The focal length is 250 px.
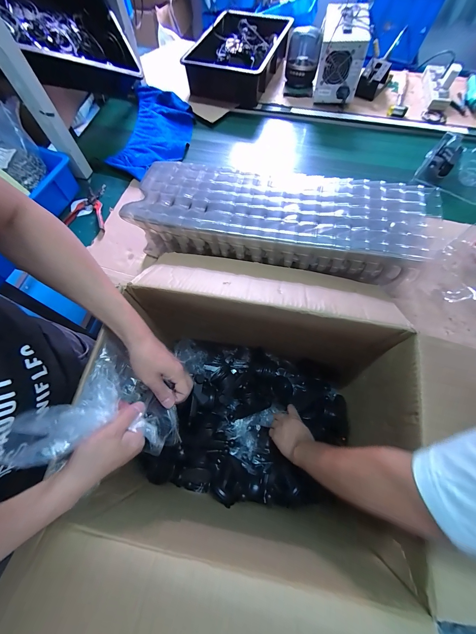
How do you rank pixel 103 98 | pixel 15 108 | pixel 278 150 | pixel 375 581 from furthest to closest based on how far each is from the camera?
pixel 103 98 → pixel 278 150 → pixel 15 108 → pixel 375 581

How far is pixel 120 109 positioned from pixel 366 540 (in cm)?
125.1

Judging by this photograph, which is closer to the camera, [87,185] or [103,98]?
[87,185]

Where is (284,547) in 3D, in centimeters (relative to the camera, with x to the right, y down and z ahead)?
(6.8, 33.6, 36.2)

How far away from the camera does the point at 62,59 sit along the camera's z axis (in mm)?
525

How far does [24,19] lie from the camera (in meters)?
0.531

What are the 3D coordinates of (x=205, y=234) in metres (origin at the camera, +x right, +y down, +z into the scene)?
(-0.062, -0.159, 0.479)

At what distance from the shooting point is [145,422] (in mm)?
342

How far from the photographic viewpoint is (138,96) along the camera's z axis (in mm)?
781

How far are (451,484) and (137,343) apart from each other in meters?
0.375

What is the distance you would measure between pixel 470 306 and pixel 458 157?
15.66 inches

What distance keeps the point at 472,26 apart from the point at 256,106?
63.62 inches

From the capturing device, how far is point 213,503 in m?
0.498

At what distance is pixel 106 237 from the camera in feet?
2.054

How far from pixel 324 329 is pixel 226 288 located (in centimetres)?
19.0

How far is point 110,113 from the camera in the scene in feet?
2.643

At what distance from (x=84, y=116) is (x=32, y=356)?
2.045 metres

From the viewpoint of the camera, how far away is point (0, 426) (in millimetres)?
263

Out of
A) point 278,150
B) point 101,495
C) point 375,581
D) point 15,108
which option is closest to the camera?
point 375,581

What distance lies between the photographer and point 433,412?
1.070 feet

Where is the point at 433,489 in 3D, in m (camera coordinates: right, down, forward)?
(0.175, 0.155, 0.223)

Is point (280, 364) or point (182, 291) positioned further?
point (280, 364)

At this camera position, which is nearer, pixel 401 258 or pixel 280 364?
pixel 401 258
